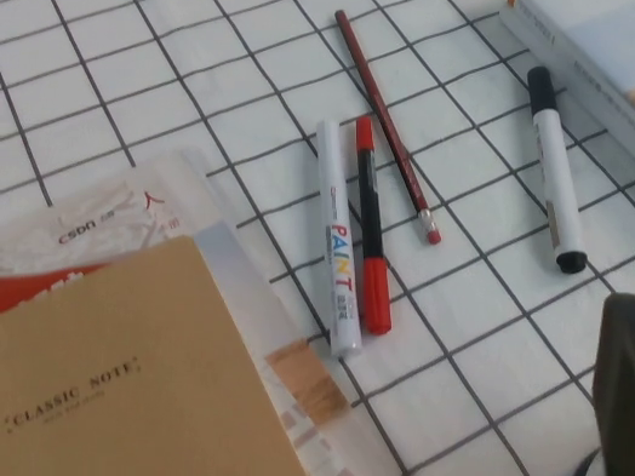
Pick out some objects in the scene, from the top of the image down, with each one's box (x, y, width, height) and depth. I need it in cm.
white and black marker: [527, 67, 60, 207], 40.0 cm
red and black pen: [356, 116, 35, 218], 35.9 cm
white paint marker: [318, 121, 44, 236], 34.9 cm
brown notebook: [0, 237, 304, 239], 31.5 cm

